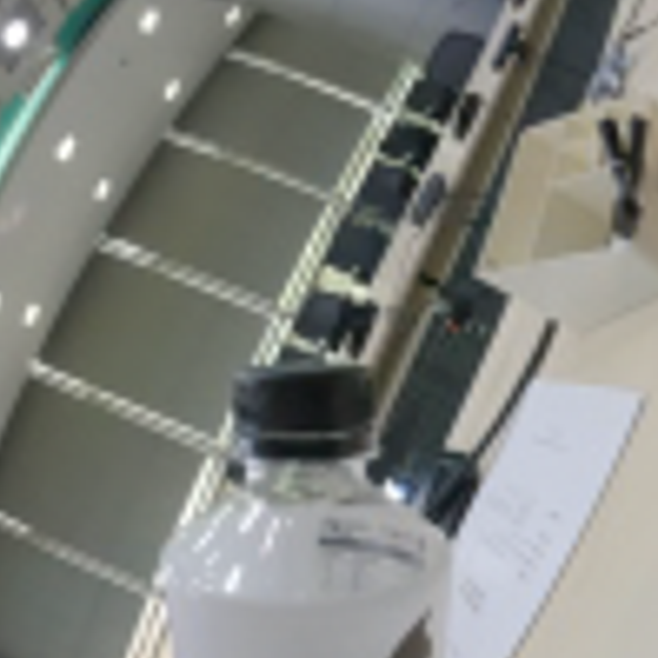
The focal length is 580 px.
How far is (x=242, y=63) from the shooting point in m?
6.236

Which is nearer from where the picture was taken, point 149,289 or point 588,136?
point 588,136

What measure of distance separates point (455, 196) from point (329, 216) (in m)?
4.172

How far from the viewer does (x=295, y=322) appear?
531.3 centimetres

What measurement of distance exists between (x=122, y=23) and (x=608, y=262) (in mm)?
4205

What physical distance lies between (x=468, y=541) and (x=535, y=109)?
180.7cm

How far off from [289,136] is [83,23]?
3078 mm

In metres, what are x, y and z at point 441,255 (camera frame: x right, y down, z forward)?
(0.356, -0.246, 1.838)

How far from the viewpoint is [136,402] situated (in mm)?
5049

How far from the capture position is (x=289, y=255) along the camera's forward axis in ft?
18.781

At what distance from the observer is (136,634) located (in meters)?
4.456

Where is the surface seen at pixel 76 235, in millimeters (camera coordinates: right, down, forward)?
(-2157, -923, 4724)

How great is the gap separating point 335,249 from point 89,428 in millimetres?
2730

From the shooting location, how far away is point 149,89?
4.766 metres

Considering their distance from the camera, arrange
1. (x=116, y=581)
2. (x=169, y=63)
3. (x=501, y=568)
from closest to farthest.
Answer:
1. (x=501, y=568)
2. (x=116, y=581)
3. (x=169, y=63)

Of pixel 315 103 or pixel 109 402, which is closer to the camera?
pixel 109 402

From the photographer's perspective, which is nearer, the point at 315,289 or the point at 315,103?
the point at 315,289

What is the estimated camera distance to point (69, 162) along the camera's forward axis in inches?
156.21

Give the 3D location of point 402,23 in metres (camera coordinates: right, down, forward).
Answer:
(0.583, -2.568, 4.221)

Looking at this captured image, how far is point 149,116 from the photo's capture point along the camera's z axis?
509.7 cm

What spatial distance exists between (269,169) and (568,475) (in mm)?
5819

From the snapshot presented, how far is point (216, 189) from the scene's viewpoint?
575.2 cm

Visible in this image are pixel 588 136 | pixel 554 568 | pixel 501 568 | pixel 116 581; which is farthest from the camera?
pixel 116 581
